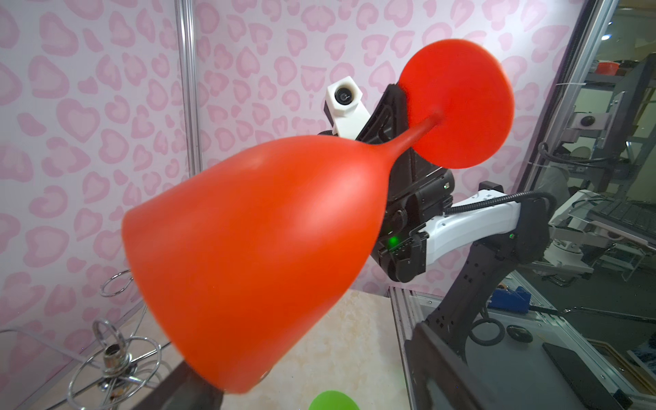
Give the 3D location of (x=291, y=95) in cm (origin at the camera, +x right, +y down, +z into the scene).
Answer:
(-8.3, -31.1, 69.7)

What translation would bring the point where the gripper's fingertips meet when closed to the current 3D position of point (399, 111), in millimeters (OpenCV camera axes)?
(58, -113, 68)

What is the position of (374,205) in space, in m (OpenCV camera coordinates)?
(0.022, 0.000, 0.092)

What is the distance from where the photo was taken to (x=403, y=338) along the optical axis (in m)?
0.633

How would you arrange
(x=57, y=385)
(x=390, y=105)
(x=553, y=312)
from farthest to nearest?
(x=553, y=312) > (x=57, y=385) > (x=390, y=105)

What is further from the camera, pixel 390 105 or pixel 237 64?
pixel 237 64

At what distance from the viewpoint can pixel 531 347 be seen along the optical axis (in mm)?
652

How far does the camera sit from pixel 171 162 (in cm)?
70.2

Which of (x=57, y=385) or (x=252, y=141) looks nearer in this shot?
(x=57, y=385)

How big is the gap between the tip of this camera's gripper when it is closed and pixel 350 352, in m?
0.574

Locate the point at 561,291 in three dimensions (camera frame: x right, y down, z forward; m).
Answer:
(1.313, 0.435, 1.240)

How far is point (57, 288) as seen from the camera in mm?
460

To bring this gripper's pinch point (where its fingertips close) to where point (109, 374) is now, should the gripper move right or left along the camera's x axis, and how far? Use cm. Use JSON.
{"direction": "left", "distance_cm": 16.1}

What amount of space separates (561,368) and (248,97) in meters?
1.114

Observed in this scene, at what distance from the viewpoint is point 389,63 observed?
0.636 metres

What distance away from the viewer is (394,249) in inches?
12.27

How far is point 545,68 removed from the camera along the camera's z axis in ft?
1.892

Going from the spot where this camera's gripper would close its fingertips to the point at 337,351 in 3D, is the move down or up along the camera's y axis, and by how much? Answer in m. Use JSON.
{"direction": "down", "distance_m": 0.293}

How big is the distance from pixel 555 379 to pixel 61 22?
1293 mm

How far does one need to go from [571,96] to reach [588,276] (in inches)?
37.48

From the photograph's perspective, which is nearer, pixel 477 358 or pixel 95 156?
pixel 95 156

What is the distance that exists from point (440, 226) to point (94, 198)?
0.698m

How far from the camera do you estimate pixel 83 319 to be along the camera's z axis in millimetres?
517

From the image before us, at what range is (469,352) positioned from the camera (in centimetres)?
61.7

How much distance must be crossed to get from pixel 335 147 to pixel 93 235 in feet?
2.197

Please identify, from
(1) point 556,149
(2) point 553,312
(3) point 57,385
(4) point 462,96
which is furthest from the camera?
(2) point 553,312

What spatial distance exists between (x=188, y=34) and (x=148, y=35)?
117mm
